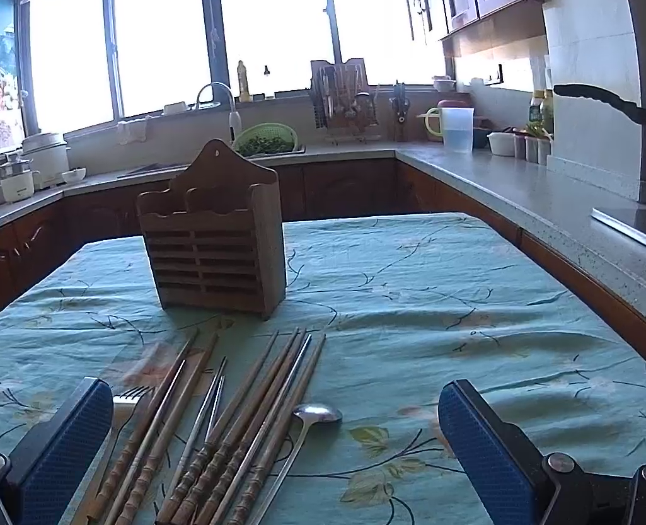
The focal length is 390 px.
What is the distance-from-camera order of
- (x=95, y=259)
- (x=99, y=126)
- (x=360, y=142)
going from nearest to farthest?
(x=95, y=259) → (x=360, y=142) → (x=99, y=126)

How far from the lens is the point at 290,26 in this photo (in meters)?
1.82

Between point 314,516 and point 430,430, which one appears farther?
point 430,430

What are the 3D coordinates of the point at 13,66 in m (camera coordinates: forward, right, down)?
(1.612, -1.879, -1.263)

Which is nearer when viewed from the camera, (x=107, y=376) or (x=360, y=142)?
(x=107, y=376)

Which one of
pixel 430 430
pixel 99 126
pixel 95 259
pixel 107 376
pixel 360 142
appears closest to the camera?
pixel 430 430

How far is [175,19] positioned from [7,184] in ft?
4.22

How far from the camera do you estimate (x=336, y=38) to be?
6.066 ft

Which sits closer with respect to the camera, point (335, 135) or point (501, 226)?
point (501, 226)

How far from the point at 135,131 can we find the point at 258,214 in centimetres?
181.3

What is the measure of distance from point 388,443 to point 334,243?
0.39 metres

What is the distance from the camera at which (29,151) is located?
1476mm

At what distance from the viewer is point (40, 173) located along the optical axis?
1.50 m

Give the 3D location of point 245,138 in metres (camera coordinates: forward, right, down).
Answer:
(1.653, -0.337, -0.555)

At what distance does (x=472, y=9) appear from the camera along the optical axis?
1.01 m

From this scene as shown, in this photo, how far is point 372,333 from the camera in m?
0.35

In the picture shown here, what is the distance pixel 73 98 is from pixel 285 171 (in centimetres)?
158.3

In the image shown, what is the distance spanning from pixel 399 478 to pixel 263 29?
7.099 ft

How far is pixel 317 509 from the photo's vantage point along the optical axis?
0.18m

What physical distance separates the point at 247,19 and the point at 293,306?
1983 mm

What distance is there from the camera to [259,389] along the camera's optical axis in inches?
11.22

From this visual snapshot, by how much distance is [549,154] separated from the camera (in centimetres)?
92.5

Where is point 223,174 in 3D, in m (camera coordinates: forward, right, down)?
(0.410, -0.108, -0.098)
